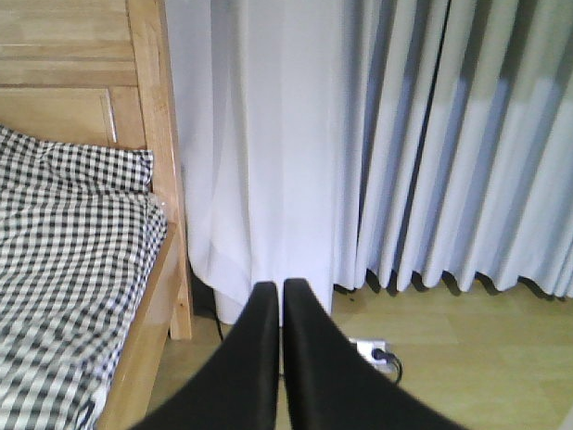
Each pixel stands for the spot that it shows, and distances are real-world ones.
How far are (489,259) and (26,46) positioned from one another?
142.9 cm

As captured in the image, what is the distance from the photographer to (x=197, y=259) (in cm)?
121.0

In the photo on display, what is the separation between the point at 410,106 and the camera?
1240 mm

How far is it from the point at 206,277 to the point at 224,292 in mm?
64

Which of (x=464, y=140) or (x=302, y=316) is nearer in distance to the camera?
(x=302, y=316)

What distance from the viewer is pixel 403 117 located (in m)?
1.261

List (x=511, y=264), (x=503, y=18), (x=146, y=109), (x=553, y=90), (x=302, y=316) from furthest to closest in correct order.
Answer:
(x=511, y=264), (x=553, y=90), (x=503, y=18), (x=146, y=109), (x=302, y=316)

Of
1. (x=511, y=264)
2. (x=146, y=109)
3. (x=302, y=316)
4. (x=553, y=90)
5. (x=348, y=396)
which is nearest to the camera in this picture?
(x=348, y=396)

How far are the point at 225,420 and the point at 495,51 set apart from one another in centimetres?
129.3

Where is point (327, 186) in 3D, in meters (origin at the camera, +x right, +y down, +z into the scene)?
(0.107, -0.073, 1.183)

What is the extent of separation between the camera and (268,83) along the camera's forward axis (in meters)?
1.074

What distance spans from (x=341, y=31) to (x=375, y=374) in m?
1.067

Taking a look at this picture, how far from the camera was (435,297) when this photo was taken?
1539 mm

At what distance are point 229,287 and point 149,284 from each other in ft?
1.094

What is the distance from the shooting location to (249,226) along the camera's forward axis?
3.866 ft

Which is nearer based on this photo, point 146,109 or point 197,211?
point 146,109

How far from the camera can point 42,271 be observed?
76.2cm

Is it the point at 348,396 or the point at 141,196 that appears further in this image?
the point at 141,196

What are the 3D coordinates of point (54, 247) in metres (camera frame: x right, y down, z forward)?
(-0.412, 0.058, 0.816)

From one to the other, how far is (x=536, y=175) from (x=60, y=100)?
1.256 meters

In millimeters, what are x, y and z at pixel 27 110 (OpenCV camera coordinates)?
(-563, -227, 986)

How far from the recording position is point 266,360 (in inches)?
3.22

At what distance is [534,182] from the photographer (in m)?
1.339
